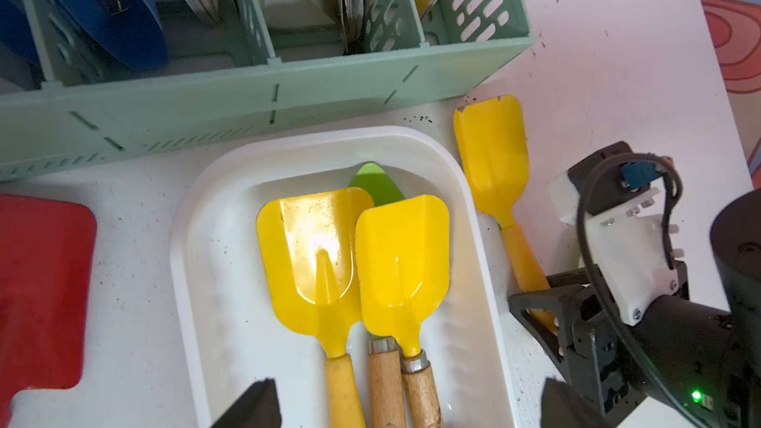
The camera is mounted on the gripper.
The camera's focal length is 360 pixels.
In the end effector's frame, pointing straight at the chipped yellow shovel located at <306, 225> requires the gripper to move down.
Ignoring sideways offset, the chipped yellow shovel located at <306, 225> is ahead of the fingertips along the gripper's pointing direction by 13.3 cm.
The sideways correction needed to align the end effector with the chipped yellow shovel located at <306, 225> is 6.3 cm to the left.
